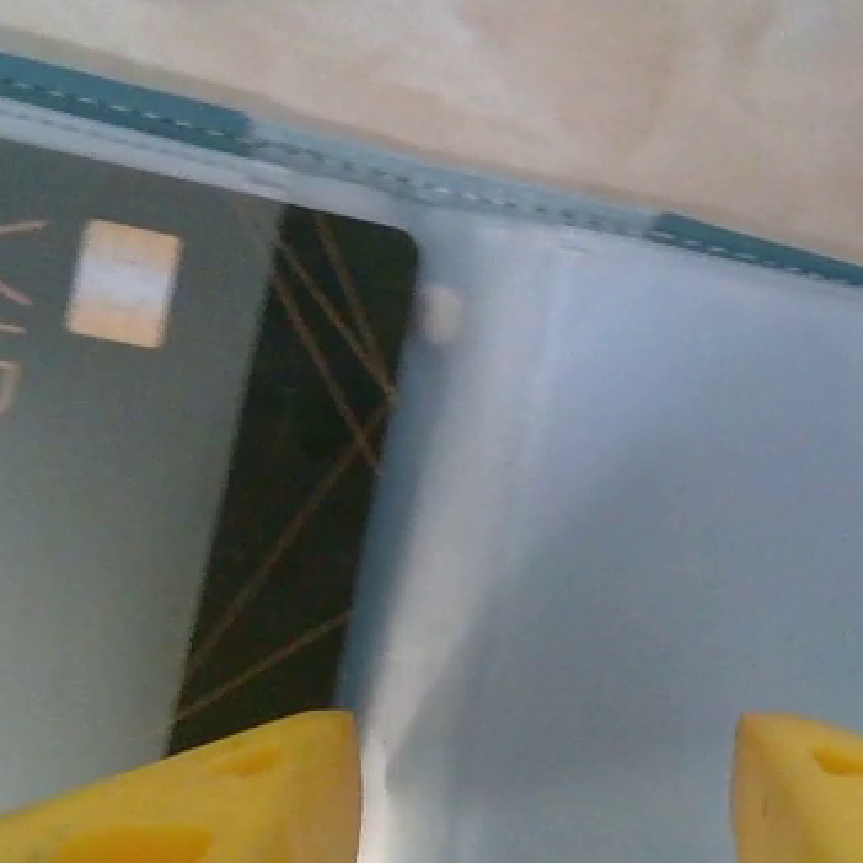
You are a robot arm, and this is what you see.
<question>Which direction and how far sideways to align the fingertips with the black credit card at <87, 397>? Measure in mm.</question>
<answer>left: 43</answer>
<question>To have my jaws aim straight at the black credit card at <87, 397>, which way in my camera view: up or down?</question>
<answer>up</answer>
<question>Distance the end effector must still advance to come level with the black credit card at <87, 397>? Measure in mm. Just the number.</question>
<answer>13</answer>
